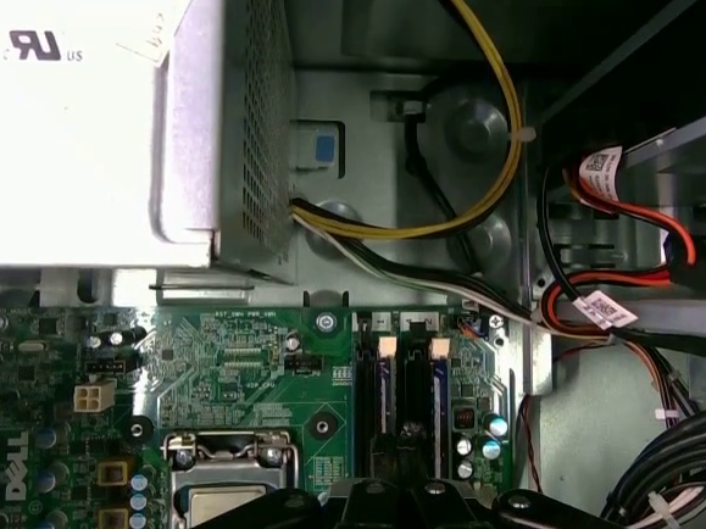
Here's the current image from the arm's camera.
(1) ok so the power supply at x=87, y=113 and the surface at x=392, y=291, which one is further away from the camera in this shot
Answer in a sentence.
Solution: Ranking the power supply at x=87, y=113 and the surface at x=392, y=291 by depth, the farther comes out as the surface at x=392, y=291.
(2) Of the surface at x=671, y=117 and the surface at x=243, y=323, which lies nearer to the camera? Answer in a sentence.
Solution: Between the surface at x=671, y=117 and the surface at x=243, y=323, the one more in the foreground is the surface at x=671, y=117.
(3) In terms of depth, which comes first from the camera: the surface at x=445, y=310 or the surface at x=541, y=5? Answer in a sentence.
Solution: Between the surface at x=445, y=310 and the surface at x=541, y=5, the one that comes first in depth is the surface at x=541, y=5.
